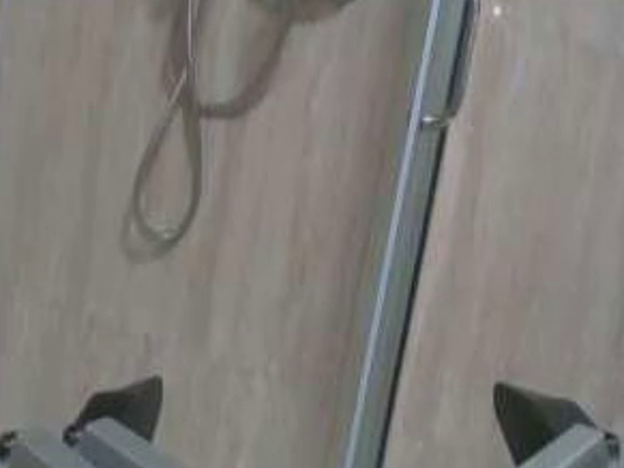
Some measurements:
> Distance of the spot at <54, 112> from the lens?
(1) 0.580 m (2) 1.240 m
(2)
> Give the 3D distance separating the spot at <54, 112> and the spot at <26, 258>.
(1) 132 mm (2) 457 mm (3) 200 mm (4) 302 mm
(3)
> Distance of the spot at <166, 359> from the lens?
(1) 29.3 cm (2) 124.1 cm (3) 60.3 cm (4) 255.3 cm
(2)
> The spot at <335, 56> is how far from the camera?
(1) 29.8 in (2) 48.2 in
(2)
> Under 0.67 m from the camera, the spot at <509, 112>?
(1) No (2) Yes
(1)
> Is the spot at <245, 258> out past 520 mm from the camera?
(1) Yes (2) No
(1)
